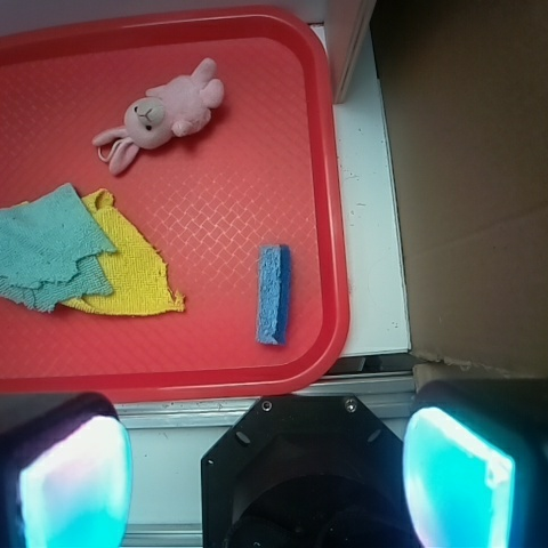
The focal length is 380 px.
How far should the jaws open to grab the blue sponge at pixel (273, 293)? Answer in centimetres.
2.3
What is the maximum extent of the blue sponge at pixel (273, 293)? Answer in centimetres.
7.4
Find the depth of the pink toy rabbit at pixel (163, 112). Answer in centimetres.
27.8
